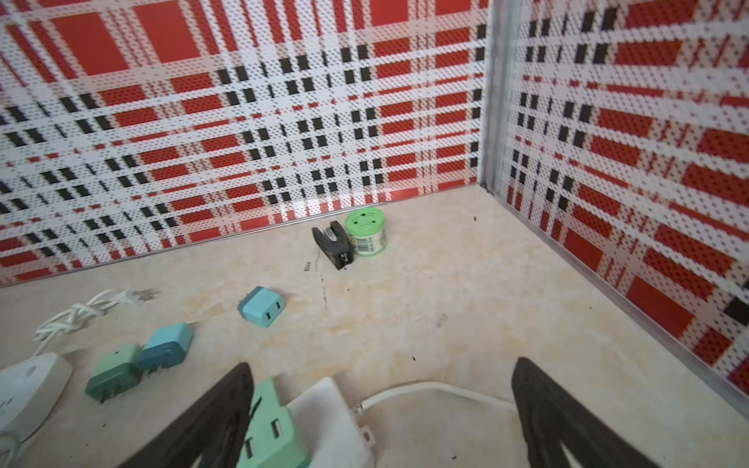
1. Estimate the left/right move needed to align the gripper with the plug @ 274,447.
0.07 m left.
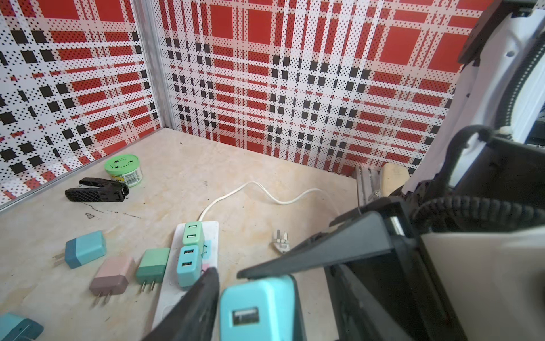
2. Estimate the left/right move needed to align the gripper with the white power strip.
0.15 m left.
